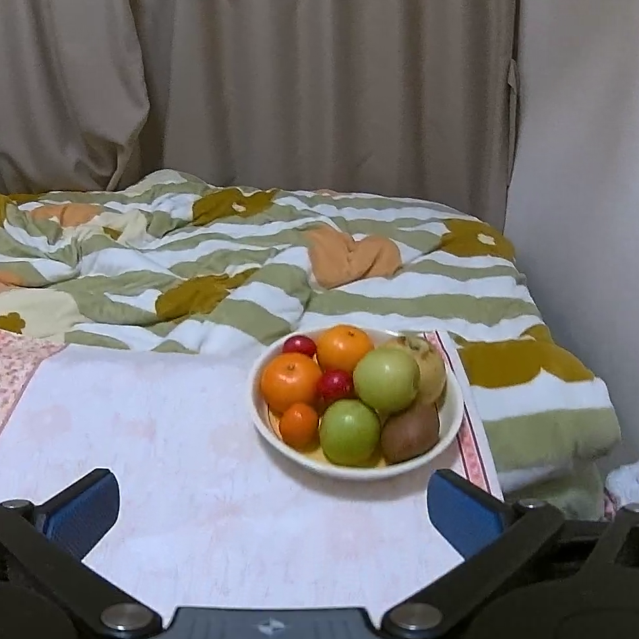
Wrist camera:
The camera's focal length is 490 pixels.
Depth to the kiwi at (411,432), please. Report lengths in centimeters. 38.1 centimeters
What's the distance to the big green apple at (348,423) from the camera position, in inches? 15.6 inches
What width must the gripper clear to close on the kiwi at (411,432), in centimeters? 5.5 centimeters
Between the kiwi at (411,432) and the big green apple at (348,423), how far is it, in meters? 0.052 meters
